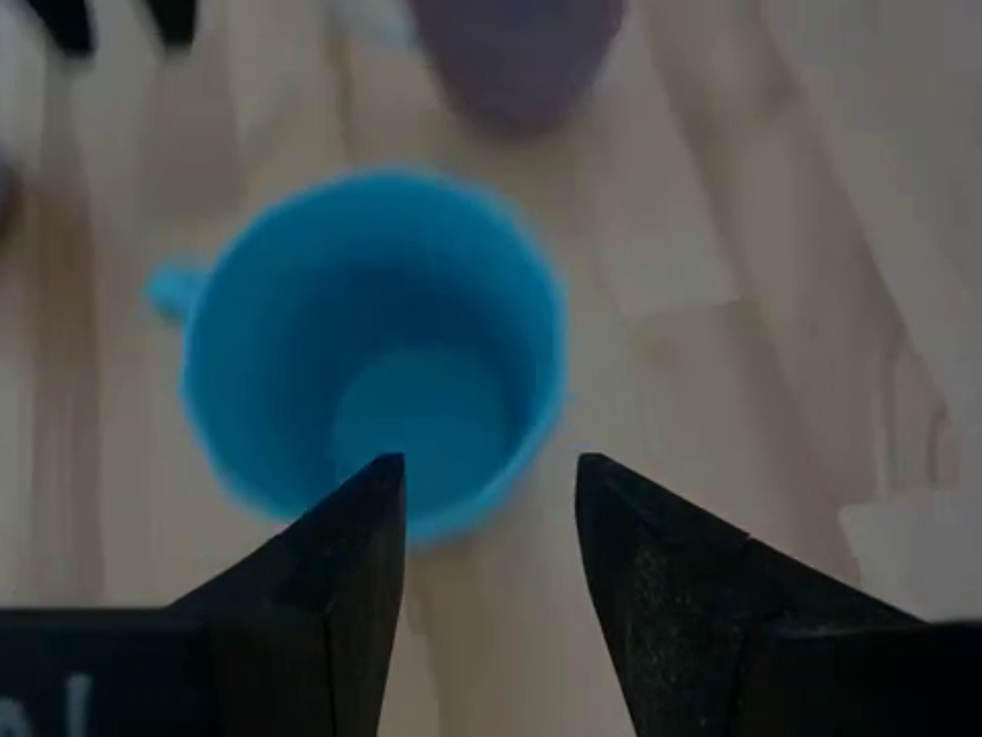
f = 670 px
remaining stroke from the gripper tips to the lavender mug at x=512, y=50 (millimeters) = 138
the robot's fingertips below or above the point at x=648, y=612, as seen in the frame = above
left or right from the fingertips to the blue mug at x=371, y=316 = left
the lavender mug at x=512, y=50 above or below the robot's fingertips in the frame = above
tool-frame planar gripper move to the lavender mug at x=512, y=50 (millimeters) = right: 12, up: 81
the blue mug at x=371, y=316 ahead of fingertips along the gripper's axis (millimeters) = 113
